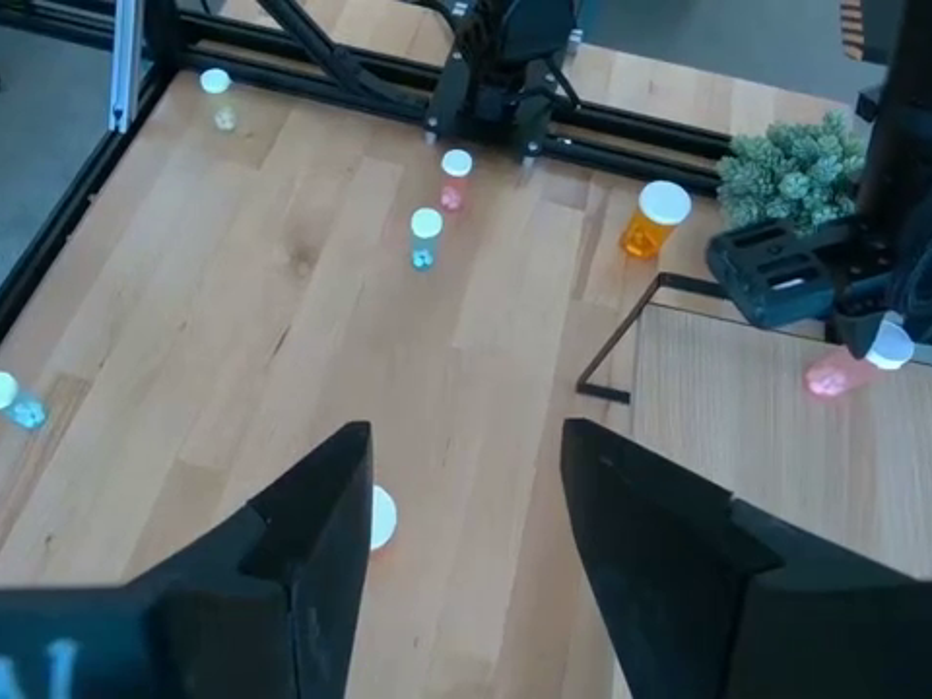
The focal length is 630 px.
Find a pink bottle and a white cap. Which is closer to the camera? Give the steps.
Pink bottle: at (843, 371), depth ≈ 37.6 cm
White cap: at (661, 200), depth ≈ 56.5 cm
Comparison: 37.6 < 56.5
Closer to the camera: pink bottle
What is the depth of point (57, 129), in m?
1.713
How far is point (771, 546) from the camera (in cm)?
6.4
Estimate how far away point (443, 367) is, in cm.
55.2
